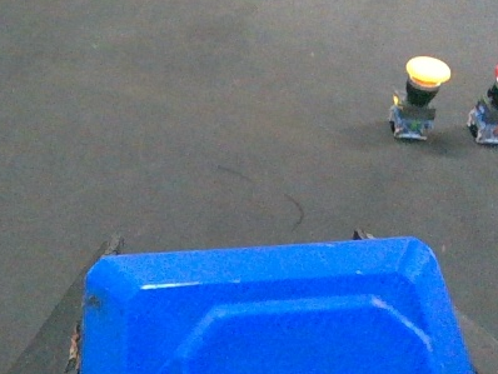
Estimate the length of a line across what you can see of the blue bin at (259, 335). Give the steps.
Physical size: about 5.0 cm
Edge pixels: (84, 335), (459, 335)
Apparent size = 459 - 84 = 375 px
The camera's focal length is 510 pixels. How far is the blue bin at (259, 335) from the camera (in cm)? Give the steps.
Distance from the camera = focal length * physical size / apparent size = 510 * 5.0 / 375 = 6.8 cm
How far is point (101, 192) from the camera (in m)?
0.46
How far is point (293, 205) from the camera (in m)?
0.45
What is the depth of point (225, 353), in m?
0.06
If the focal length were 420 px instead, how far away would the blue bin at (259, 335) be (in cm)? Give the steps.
Distance from the camera = focal length * physical size / apparent size = 420 * 5.0 / 375 = 5.6 cm
